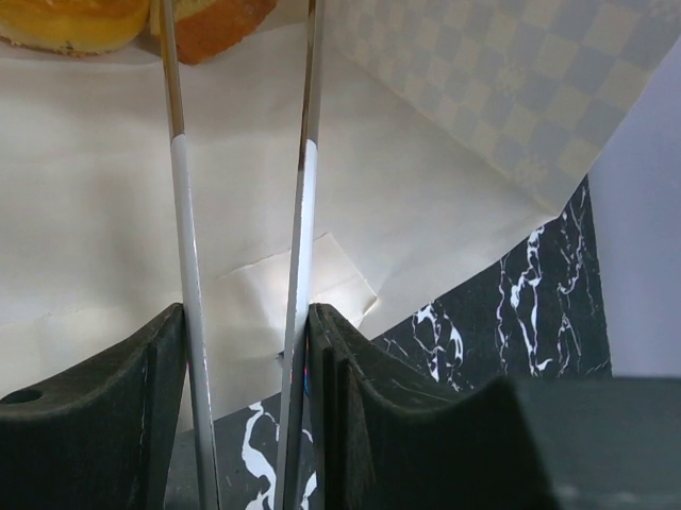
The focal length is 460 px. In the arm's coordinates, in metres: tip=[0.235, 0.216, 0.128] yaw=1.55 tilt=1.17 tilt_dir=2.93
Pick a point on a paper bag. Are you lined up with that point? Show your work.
Paper bag: at (1, 265)
Going straight down, the gripper lands at: (163, 340)
Error right in the image ≈ -0.082 m
Error up in the image ≈ 0.033 m
Image right, in the arm's axes = (cos(yaw), sin(yaw)) = (cos(1.55), sin(1.55)) = (0.021, 1.000)
Image up, in the arm's axes = (-sin(yaw), cos(yaw)) = (-1.000, 0.021)
Move = error right × image right + error up × image up = -0.082 × (0.021, 1.000) + 0.033 × (-1.000, 0.021) = (-0.035, -0.081) m
New position = tip + move = (0.235, 0.216) + (-0.035, -0.081) = (0.200, 0.135) m
Distance to move = √((-0.035)² + (-0.081)²) = 0.088 m
Lined up (within 0.02 m)? 0.088 ≥ 0.02, so no
